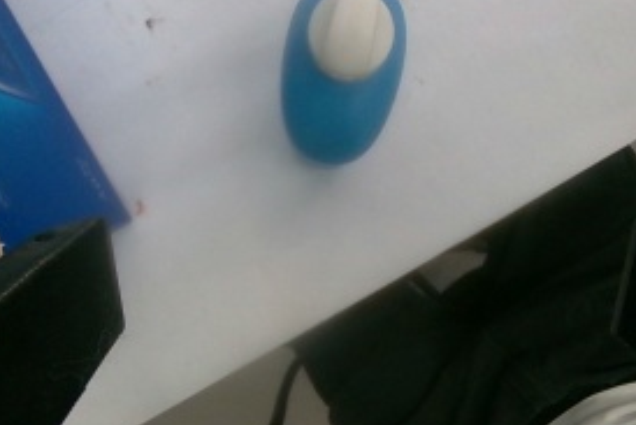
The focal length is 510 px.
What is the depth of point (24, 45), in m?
0.353
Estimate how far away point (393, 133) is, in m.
0.382
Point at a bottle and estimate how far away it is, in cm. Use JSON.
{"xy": [340, 70], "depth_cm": 19.4}
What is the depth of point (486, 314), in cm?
51.2
